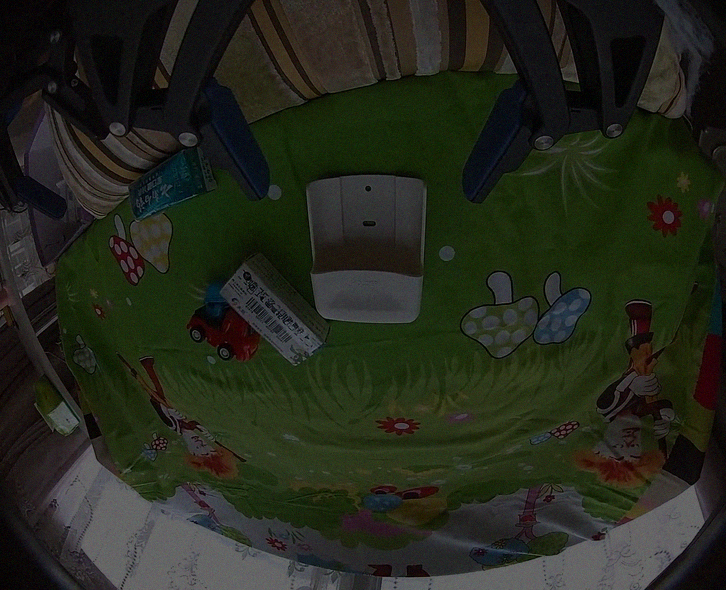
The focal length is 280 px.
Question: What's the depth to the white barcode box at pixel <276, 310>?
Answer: Measured from the camera, the white barcode box at pixel <276, 310> is 0.168 metres away.

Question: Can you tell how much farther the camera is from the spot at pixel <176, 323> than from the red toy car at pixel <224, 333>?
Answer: Subtracting the depth of the red toy car at pixel <224, 333> from that of the spot at pixel <176, 323> gives 0.045 metres.

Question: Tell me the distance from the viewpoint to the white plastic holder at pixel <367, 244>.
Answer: The white plastic holder at pixel <367, 244> has a depth from the camera of 0.163 metres.

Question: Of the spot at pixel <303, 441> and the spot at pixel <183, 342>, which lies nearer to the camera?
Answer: Comparing how far the spot at pixel <303, 441> and the spot at pixel <183, 342> are from the camera, the nearer is the spot at pixel <183, 342>.

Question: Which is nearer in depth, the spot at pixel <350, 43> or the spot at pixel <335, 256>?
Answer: In the depth comparison of the spot at pixel <350, 43> and the spot at pixel <335, 256>, the closer one is the spot at pixel <350, 43>.

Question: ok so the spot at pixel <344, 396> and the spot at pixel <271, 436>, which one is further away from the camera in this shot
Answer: Measured from the camera, the farther of the spot at pixel <344, 396> and the spot at pixel <271, 436> is the spot at pixel <271, 436>.

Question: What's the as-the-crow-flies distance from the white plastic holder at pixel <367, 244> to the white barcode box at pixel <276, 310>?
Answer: Measured in 3D, the distance from the white plastic holder at pixel <367, 244> to the white barcode box at pixel <276, 310> is 0.069 metres.

